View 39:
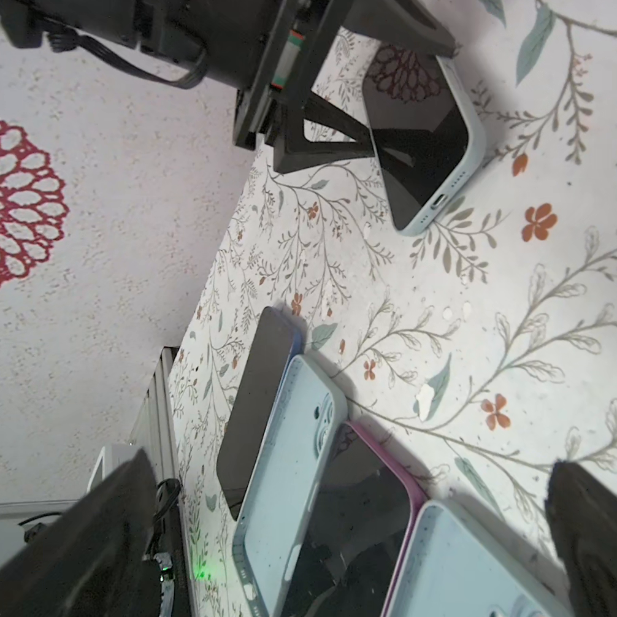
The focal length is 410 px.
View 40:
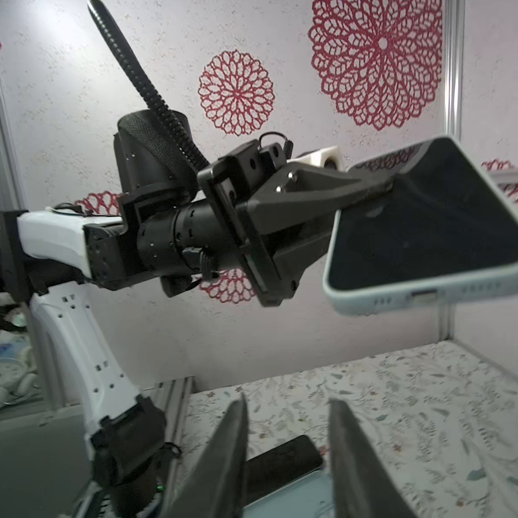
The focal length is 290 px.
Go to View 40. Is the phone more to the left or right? right
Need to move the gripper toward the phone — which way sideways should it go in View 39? right
